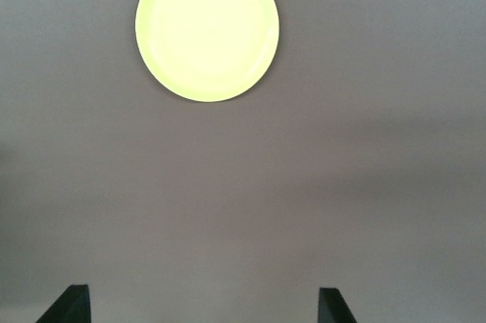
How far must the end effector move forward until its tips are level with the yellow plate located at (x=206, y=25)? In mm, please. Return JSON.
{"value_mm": 371}

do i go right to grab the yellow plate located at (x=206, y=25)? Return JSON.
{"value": false}

